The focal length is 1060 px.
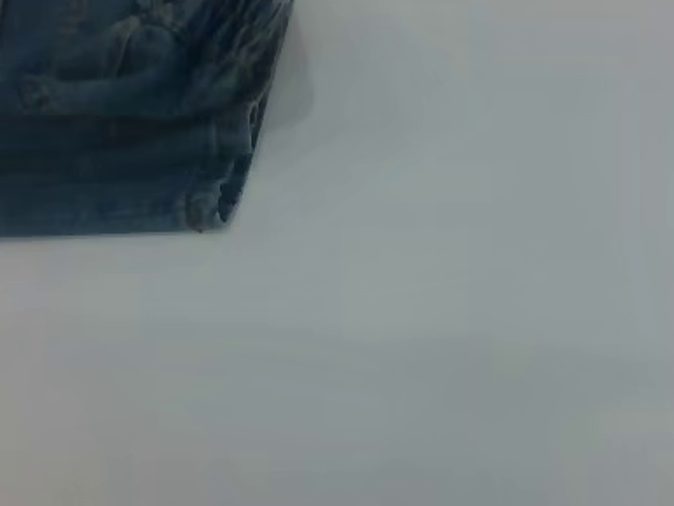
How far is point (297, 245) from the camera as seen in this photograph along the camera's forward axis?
0.503 metres

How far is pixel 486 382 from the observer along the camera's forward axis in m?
0.457

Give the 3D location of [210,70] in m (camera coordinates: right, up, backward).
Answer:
(-0.060, 0.086, -0.514)

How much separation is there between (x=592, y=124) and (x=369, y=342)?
17.1 centimetres

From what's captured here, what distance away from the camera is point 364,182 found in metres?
0.524

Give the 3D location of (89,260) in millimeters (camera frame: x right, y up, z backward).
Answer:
(-115, -4, -500)

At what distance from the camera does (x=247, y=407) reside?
0.454 metres

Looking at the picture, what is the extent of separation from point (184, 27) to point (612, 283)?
228 mm

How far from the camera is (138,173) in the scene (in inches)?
20.63

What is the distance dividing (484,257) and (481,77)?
115 mm

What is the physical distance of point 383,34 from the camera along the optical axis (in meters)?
0.582

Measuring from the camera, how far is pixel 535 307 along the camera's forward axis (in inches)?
18.85

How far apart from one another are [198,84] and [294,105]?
5.9cm

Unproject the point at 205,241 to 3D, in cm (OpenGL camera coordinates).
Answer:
(-6.2, 0.5, -50.5)

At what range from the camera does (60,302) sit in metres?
0.488

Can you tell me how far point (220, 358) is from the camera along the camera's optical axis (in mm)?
468

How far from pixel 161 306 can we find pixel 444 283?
5.10 inches

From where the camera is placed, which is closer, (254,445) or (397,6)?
(254,445)

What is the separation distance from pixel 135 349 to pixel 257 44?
0.523 feet

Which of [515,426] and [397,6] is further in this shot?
[397,6]
